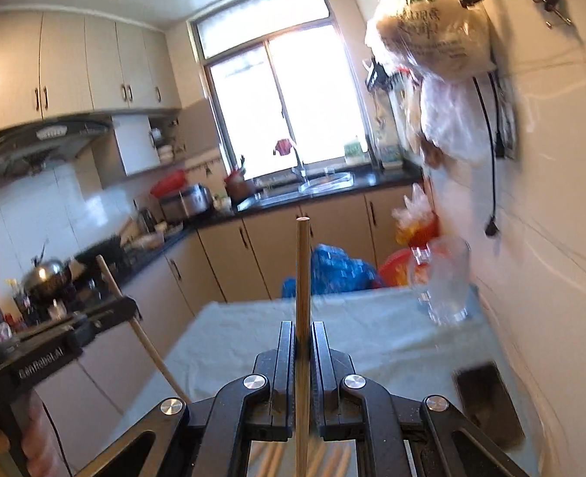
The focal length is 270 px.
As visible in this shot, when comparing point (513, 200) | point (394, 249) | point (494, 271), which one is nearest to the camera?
point (513, 200)

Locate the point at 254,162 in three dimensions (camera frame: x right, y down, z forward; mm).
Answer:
(-318, -626, 2126)

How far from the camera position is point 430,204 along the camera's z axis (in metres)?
1.172

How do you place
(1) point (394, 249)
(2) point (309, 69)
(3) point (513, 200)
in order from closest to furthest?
(3) point (513, 200), (1) point (394, 249), (2) point (309, 69)

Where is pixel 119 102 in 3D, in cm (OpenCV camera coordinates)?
(-110.0, -89.2, 127.7)

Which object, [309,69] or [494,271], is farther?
[309,69]

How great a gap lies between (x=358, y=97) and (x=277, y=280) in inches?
56.19

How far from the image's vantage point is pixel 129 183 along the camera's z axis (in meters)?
1.783

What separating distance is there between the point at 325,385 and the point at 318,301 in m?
0.566

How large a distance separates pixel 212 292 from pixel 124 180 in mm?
1058

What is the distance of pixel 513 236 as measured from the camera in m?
0.453

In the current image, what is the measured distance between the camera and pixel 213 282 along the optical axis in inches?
70.98

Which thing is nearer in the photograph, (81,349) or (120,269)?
(81,349)

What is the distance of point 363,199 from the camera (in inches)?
55.84

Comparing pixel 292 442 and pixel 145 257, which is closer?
pixel 292 442

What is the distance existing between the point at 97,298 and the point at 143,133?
4.080 ft

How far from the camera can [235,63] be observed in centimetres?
185.9

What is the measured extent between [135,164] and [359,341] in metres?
1.732

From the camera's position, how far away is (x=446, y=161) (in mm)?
851

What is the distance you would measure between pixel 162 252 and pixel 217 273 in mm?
518

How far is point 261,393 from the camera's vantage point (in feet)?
0.232

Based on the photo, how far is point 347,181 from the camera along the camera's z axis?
1573 mm

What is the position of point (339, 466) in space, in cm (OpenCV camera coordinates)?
(5.9, 29.1, 24.6)
